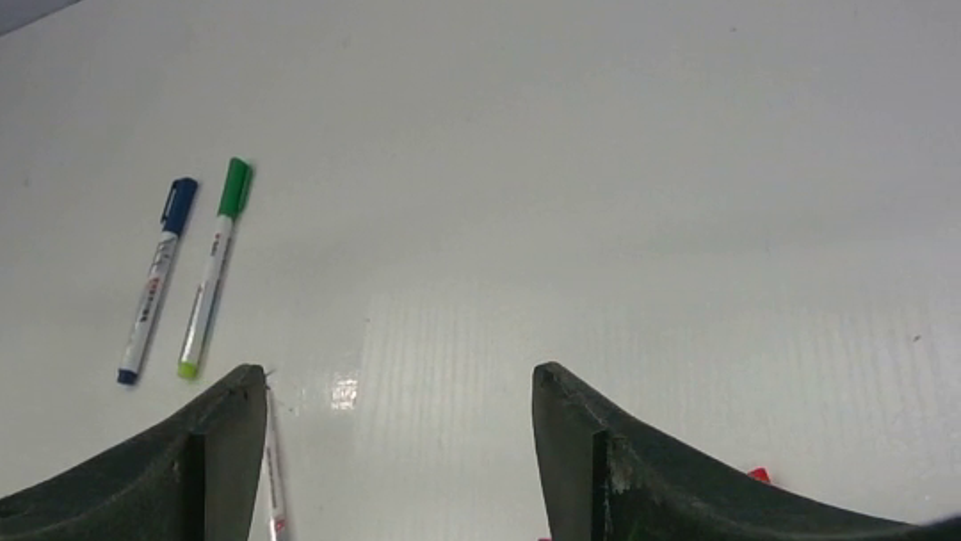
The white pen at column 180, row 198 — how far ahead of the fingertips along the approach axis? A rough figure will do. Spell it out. two hundred fifty-six millimetres
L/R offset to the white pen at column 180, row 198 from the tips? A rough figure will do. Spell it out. one hundred forty-three millimetres left
